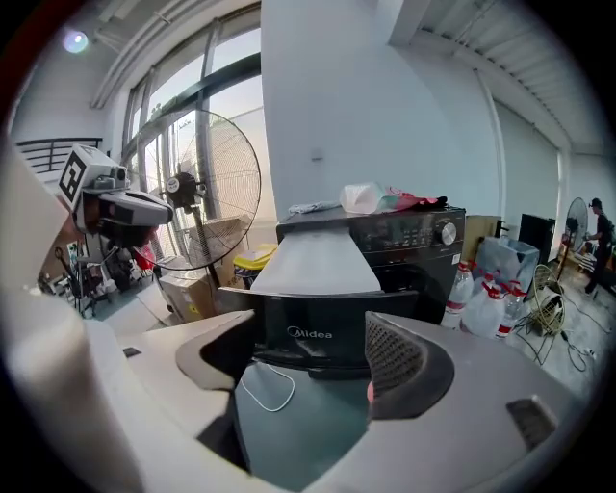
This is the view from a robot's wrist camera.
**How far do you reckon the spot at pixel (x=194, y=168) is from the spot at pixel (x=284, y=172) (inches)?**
Estimated: 25.9 in.

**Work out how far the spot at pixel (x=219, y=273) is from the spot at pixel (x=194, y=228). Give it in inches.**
Somewhere around 22.2 in.

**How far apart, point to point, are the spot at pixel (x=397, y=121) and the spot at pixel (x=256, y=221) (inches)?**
Straight line: 63.9 in.

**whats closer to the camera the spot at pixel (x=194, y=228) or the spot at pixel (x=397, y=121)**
The spot at pixel (x=194, y=228) is closer to the camera.

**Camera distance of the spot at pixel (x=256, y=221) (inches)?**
Somewhere near 61.3 in.

